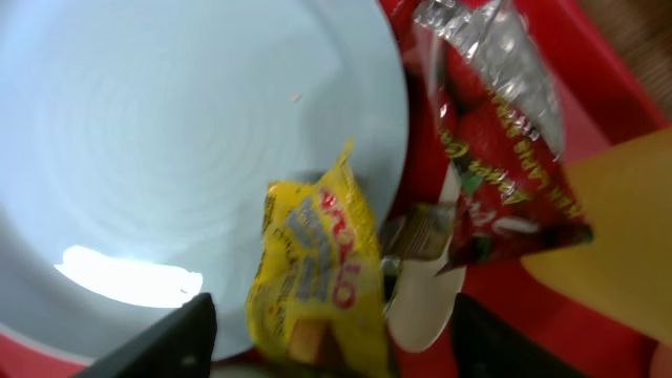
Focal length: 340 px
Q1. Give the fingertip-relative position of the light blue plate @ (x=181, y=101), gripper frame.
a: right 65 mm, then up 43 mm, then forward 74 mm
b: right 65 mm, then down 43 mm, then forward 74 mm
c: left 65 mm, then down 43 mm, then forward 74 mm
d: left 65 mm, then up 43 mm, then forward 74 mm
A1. d

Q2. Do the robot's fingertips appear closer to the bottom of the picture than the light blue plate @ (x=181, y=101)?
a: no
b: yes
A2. b

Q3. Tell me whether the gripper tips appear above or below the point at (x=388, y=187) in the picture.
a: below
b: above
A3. a

